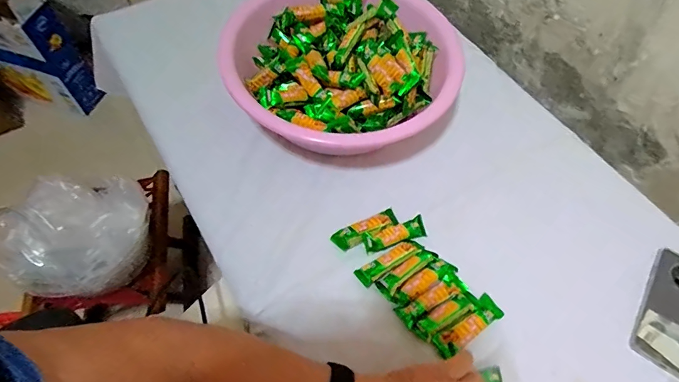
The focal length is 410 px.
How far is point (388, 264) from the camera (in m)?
0.52
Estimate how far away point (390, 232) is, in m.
0.54
